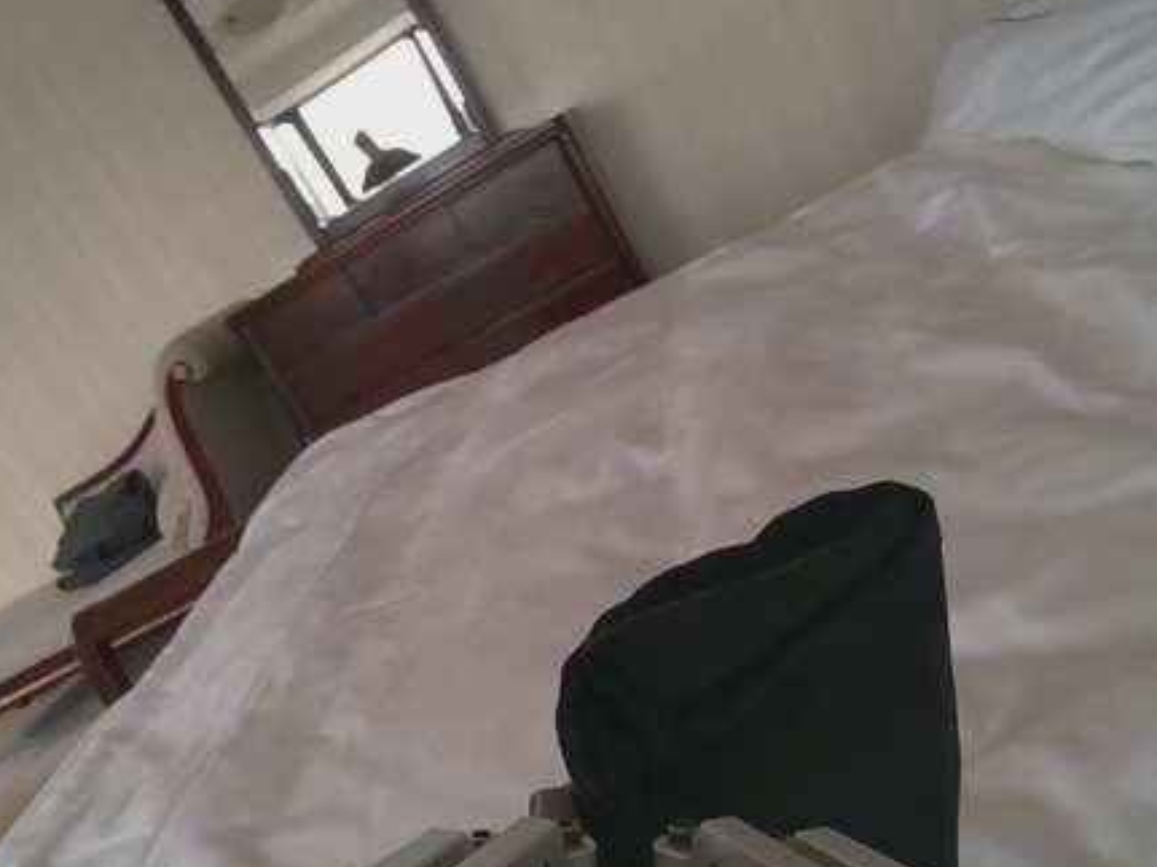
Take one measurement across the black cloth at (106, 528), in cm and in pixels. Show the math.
Real span ≈ 39.4 cm
Opposite edges: (54, 564), (154, 497)
Span in the image = √((154 − 54)² + (564 − 497)²) = 120 px
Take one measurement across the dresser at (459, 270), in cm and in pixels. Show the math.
Real span ≈ 111.0 cm
Opposite edges: (270, 372), (599, 196)
Span in the image = √((599 − 270)² + (372 − 196)²) = 373 px
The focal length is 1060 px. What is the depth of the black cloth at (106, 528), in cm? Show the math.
Distance = focal length × real span ÷ span in the image = 1060 × 39.4 ÷ 120 = 348.0 cm
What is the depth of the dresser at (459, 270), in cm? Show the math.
Distance = focal length × real span ÷ span in the image = 1060 × 111.0 ÷ 373 = 315.4 cm
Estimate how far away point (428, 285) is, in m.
3.058
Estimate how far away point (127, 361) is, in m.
3.682
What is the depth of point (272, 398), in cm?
352.6
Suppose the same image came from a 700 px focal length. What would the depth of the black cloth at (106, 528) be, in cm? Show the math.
Distance = focal length × real span ÷ span in the image = 700 × 39.4 ÷ 120 = 229.8 cm
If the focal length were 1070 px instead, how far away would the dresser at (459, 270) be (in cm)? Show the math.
Distance = focal length × real span ÷ span in the image = 1070 × 111.0 ÷ 373 = 318.4 cm
